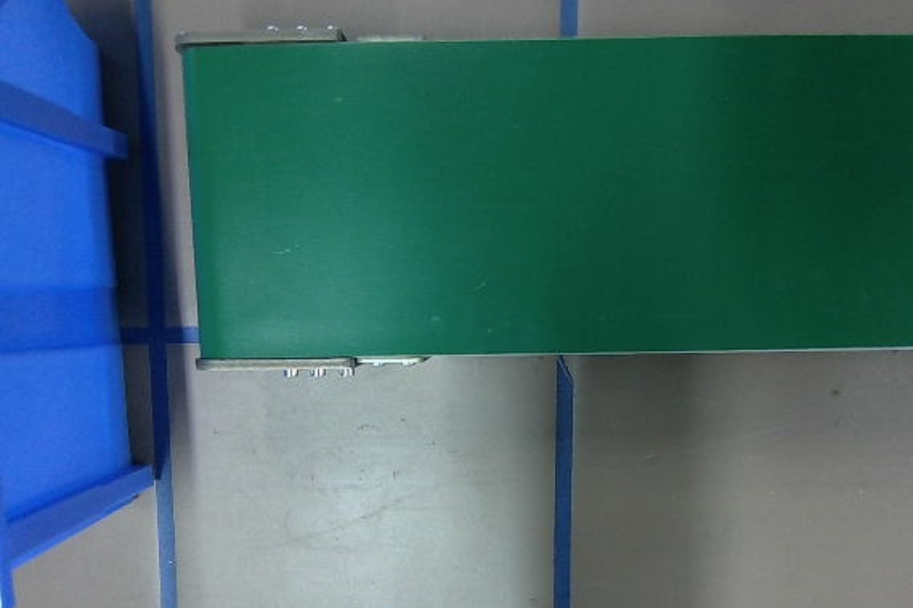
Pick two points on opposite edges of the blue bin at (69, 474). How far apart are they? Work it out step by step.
Real span ~ 26.3 cm
Edge pixels: (76, 24), (76, 531)
Span in pixels = 531 - 24 = 507 px
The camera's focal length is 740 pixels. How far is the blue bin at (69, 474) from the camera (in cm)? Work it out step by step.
Distance from the camera = focal length * real span / span in pixels = 740 * 26.3 / 507 = 38.4 cm
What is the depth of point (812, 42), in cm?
35.8
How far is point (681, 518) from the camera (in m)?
0.45
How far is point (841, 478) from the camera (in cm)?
44.9
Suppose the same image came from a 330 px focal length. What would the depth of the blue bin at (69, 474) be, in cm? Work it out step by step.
Distance from the camera = focal length * real span / span in pixels = 330 * 26.3 / 507 = 17.1 cm
